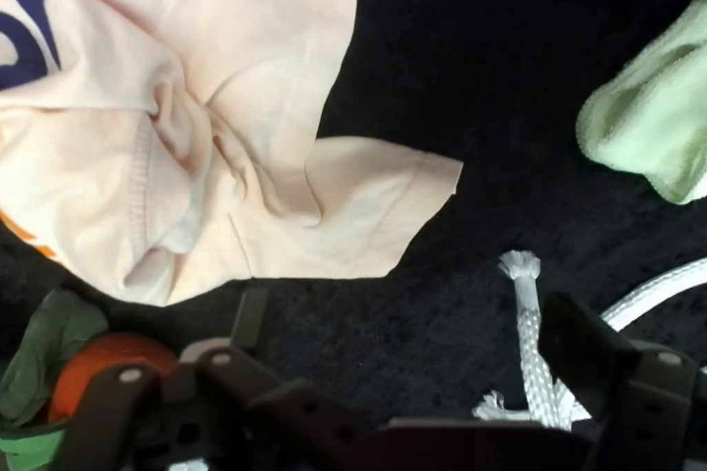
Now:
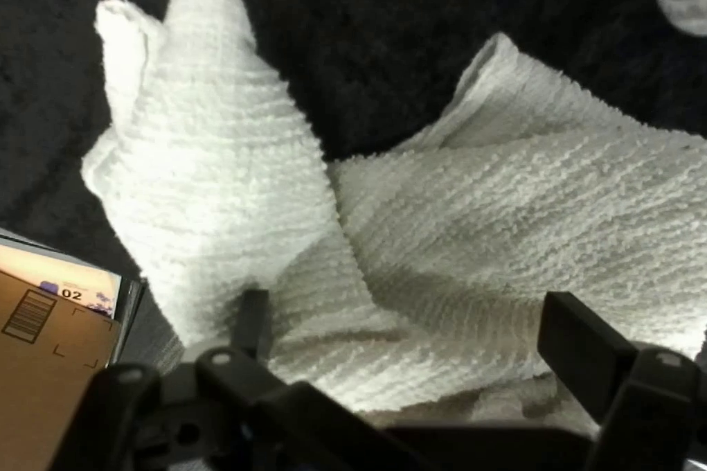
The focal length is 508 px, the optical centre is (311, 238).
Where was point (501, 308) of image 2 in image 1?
out of view
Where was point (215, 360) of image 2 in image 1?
on the gripper
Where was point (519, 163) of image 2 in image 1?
out of view
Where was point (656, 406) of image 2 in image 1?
on the gripper
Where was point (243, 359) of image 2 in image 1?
on the gripper
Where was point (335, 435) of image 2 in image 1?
on the gripper
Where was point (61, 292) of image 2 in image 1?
hidden
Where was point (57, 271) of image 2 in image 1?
hidden
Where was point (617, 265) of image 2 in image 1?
out of view
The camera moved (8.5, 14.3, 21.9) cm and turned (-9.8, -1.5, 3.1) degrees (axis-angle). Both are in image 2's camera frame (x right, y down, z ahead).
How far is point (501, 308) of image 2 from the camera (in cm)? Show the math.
Same point in image 1: out of view, so can't triangulate
Depth by eye ≈ 16.6 cm
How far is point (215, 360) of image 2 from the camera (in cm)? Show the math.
Same point in image 1: it moves with the camera, so can't triangulate
Depth by eye ≈ 11.3 cm
